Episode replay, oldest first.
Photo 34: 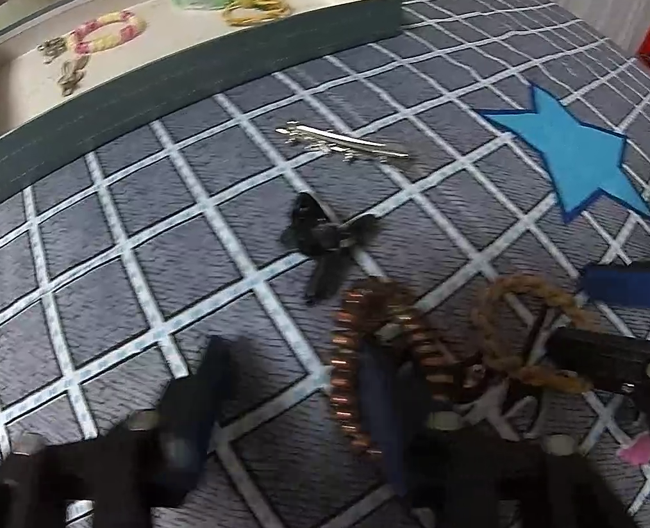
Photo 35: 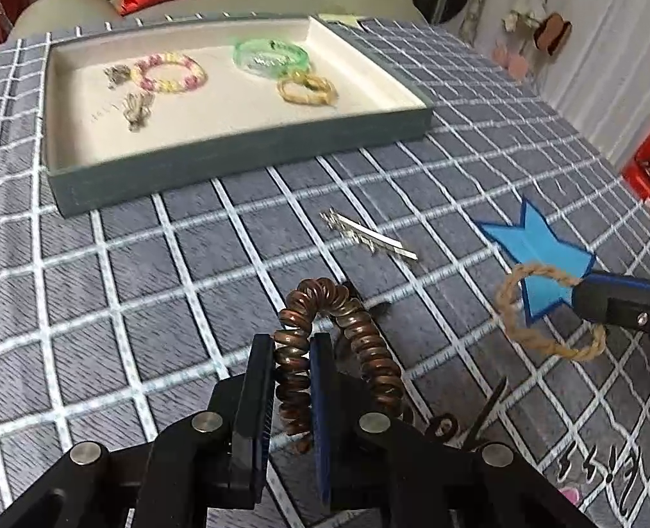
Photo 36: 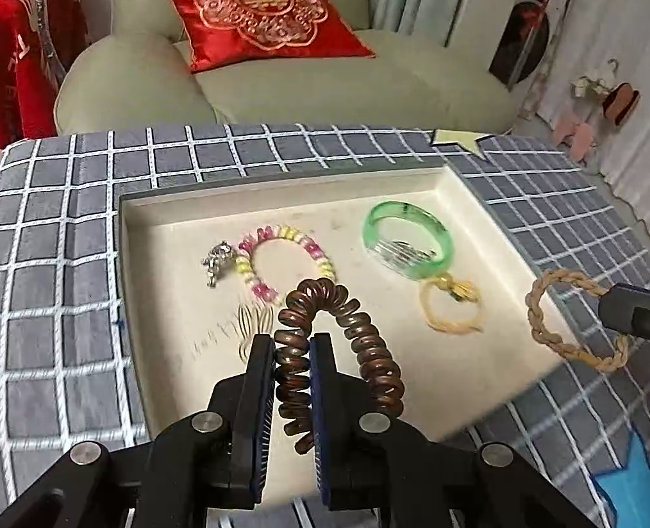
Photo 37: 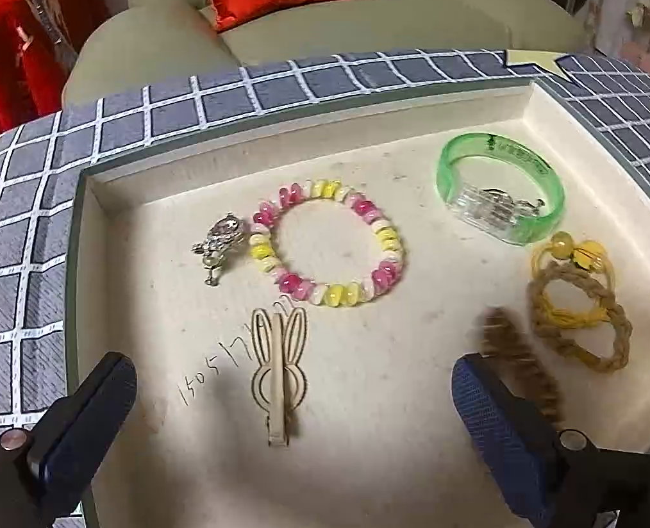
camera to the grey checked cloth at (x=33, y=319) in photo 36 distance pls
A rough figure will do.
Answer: 20 centimetres.
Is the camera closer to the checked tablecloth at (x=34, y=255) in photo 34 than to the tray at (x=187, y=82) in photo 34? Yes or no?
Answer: Yes.
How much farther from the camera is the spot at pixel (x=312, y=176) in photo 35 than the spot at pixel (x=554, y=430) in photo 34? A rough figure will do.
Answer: 14 centimetres.
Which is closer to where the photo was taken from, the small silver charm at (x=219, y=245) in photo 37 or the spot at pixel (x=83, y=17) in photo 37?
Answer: The small silver charm at (x=219, y=245) in photo 37.
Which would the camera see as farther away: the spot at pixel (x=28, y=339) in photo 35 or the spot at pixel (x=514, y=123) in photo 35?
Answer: The spot at pixel (x=514, y=123) in photo 35.
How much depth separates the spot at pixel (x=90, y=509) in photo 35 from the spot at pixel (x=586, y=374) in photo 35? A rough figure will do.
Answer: 16 centimetres.
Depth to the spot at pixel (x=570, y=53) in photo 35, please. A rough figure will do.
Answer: 170 centimetres.
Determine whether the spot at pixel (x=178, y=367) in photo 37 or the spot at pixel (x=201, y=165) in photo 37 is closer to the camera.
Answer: The spot at pixel (x=178, y=367) in photo 37.
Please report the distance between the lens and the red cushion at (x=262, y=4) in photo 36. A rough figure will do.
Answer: 72 centimetres.
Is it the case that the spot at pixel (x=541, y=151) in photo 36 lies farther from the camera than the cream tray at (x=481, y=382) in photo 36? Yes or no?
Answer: Yes.
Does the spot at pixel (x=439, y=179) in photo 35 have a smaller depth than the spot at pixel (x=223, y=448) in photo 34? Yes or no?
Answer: No.
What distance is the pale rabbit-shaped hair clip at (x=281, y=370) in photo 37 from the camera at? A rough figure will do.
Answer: 14 centimetres.
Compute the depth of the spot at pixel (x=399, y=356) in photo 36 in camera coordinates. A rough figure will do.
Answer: 25 centimetres.
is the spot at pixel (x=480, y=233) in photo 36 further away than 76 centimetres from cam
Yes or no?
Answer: No.
